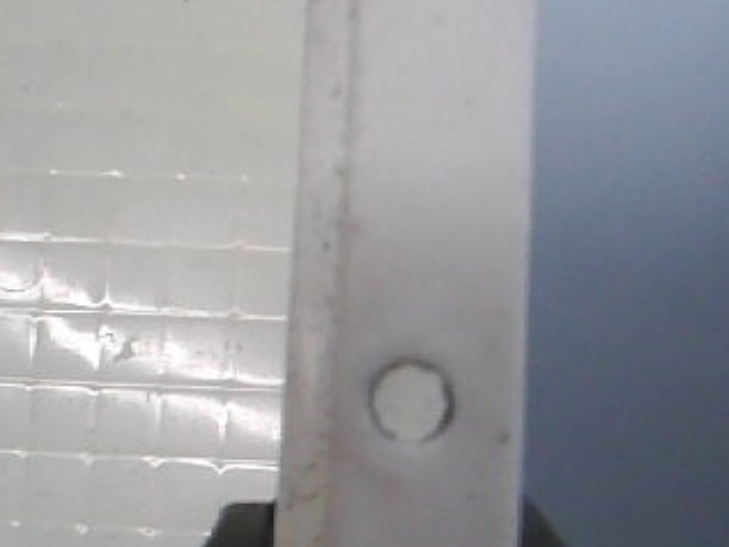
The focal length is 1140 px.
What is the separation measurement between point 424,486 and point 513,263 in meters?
0.018

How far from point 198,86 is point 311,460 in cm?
71.7

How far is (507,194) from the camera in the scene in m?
0.089

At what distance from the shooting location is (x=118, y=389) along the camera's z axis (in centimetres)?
71.4

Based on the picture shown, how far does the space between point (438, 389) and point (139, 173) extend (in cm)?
68.9

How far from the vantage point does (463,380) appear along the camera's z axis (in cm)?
8.6

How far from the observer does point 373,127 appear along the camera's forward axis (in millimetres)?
91

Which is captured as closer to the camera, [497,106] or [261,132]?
[497,106]

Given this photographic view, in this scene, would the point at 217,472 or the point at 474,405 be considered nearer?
the point at 474,405

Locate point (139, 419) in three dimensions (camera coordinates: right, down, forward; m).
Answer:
(-0.141, 0.092, 0.714)

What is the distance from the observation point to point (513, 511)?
0.285 feet

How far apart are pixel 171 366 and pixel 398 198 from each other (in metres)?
0.663

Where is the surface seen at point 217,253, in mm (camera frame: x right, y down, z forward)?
(-100, -13, 769)

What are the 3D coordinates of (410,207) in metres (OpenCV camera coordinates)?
(0.004, -0.005, 0.089)

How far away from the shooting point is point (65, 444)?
689 millimetres

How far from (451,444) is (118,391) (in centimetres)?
65.1

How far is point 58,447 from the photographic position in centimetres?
68.7

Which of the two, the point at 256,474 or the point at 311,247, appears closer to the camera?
the point at 311,247

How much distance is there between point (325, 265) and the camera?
0.292 ft

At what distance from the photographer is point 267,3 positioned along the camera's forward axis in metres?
0.809

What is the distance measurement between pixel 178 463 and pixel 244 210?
178 mm
